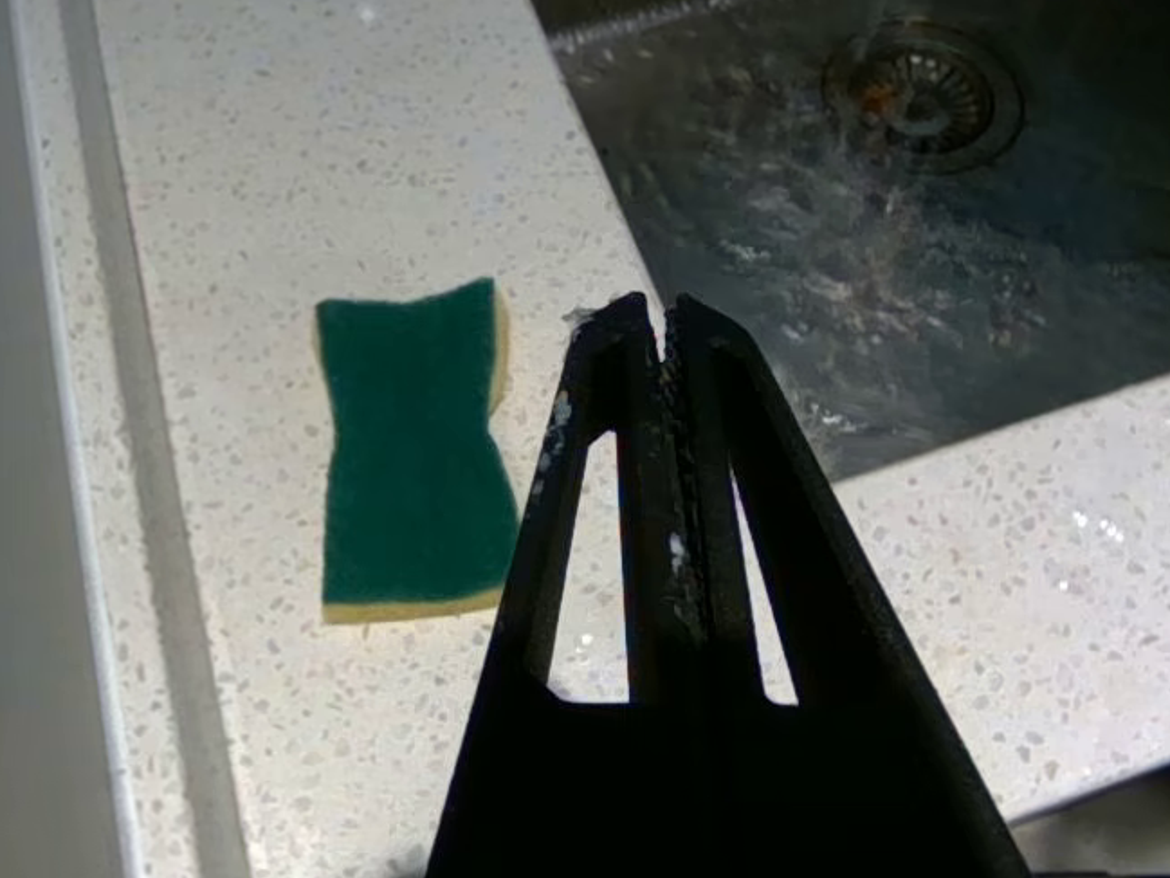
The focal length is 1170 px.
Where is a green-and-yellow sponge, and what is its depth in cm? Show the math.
Position in the image: (411, 451)
Edges: (330, 453), (499, 449)
Span in the image = √((499 - 330)² + (453 - 449)²) = 169 px
Actual span ≈ 4.9 cm
Depth = focal length · actual span / span in the image = 1170 · 4.9 / 169 = 33.9 cm
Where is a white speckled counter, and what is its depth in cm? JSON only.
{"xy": [309, 91], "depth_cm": 41.0}
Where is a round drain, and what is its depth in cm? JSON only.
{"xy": [922, 96], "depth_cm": 70.2}
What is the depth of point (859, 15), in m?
0.729
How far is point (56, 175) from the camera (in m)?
0.342
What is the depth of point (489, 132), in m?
0.398
